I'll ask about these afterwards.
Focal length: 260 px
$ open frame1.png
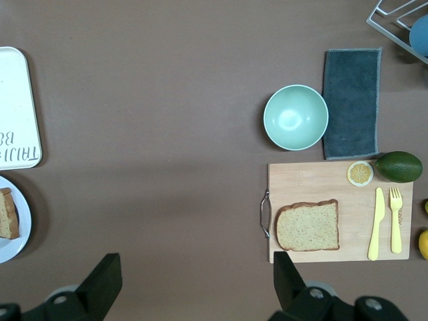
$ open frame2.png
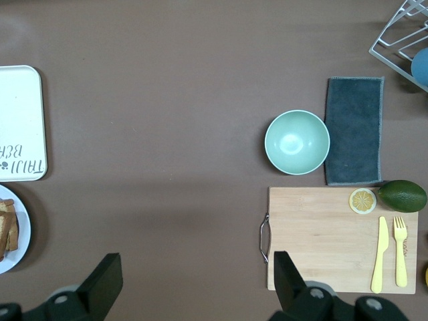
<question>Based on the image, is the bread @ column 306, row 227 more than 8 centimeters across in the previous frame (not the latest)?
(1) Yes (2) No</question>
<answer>1</answer>
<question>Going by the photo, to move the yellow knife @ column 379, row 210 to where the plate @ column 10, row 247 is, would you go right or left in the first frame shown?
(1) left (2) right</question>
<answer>1</answer>
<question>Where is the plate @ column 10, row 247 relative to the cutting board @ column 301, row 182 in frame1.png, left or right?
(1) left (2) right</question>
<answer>1</answer>
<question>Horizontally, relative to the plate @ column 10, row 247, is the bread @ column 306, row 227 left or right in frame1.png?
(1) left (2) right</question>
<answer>2</answer>
